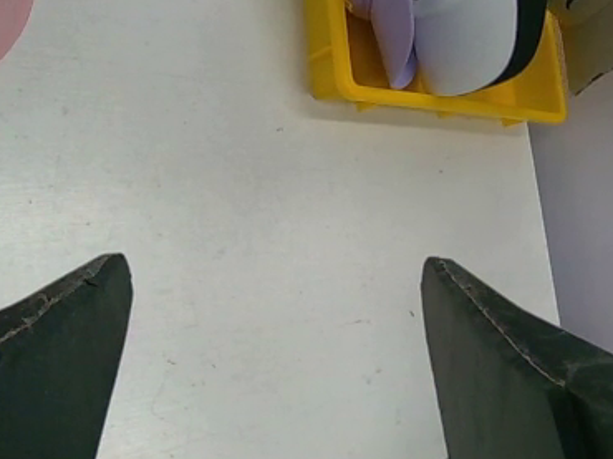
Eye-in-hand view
The yellow tray at (x=335, y=77) lies at roughly 57.5 cm from the camera.
In this photo, of the spot at pixel (x=4, y=19) and the spot at pixel (x=526, y=95), the one closer to the camera is the spot at pixel (x=4, y=19).
A string stretched from the spot at pixel (x=4, y=19) to the yellow tray at (x=335, y=77) would measure 28.9 cm.
From the viewpoint of this photo, the spot at pixel (x=100, y=115) is 48.4 cm away.
The spot at pixel (x=487, y=178) appears at a camera distance of 77.9 cm.
